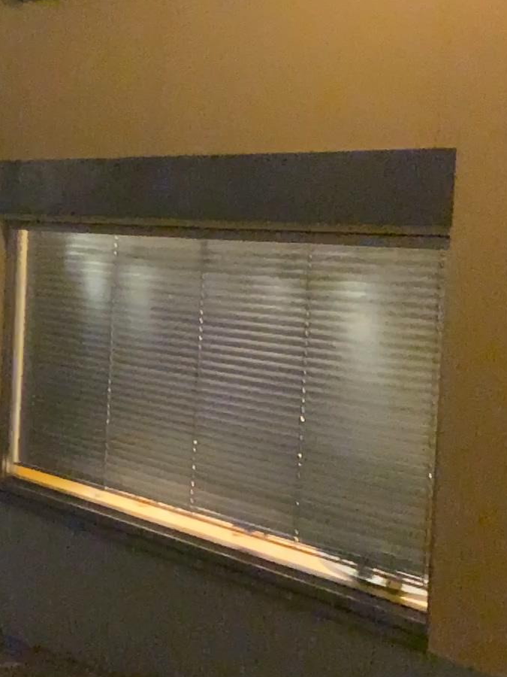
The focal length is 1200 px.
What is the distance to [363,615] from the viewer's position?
478 cm

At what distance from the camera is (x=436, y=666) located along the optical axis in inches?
174

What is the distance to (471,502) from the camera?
4.31 meters

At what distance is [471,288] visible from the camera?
4.30 m

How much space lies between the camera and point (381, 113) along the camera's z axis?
15.1 ft
